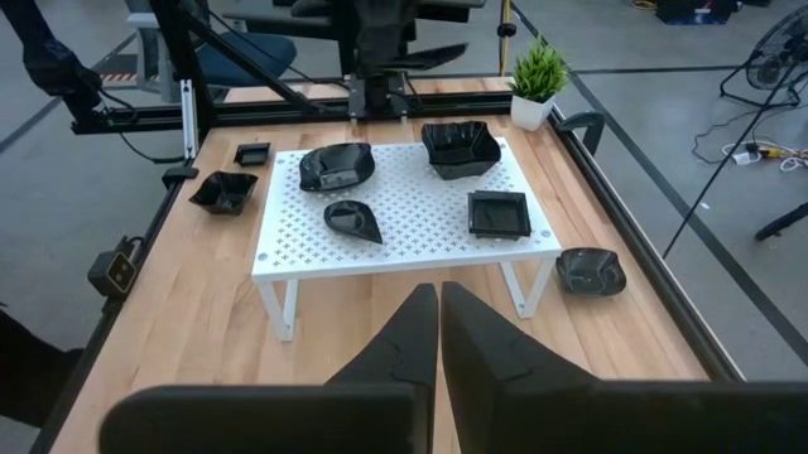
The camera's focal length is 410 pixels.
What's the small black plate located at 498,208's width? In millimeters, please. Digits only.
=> 63
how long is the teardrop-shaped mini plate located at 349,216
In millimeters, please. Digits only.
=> 61
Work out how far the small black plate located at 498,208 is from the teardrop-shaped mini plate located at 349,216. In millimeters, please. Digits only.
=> 162
